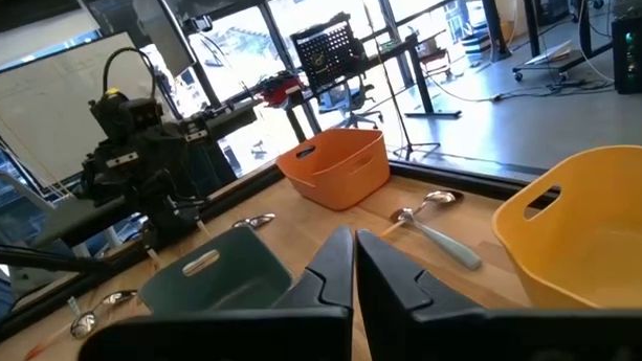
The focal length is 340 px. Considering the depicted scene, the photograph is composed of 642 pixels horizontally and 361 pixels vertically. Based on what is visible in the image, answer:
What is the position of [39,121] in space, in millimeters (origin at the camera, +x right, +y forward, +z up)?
(-1882, 2285, 392)

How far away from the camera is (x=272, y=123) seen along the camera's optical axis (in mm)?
3511

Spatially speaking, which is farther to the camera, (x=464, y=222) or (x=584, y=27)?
(x=584, y=27)

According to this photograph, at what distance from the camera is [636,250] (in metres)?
0.259

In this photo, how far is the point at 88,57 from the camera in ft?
7.642

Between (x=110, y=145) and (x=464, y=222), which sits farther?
(x=110, y=145)

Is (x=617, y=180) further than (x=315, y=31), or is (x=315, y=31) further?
(x=315, y=31)

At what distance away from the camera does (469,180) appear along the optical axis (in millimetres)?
435

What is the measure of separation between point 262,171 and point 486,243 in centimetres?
56.6

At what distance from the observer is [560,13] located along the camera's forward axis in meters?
3.990

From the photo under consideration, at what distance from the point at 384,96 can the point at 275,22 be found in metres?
1.422

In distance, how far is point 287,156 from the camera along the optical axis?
0.659 meters

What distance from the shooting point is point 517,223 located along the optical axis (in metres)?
0.262

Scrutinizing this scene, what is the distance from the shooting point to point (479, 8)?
4328 mm

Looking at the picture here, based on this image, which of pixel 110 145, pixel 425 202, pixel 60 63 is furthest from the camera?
pixel 60 63

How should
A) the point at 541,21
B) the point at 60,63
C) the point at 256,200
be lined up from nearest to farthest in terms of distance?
the point at 256,200, the point at 60,63, the point at 541,21

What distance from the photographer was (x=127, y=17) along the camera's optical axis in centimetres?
300.8

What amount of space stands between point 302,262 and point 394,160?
0.238 meters

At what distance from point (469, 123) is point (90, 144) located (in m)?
2.920

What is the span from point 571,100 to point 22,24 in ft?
13.978

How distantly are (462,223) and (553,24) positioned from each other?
4825 mm

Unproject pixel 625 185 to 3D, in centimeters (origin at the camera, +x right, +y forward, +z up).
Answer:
(24.3, 26.3, -0.4)

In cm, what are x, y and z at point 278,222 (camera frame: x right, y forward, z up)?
(-7.4, 59.0, -7.2)
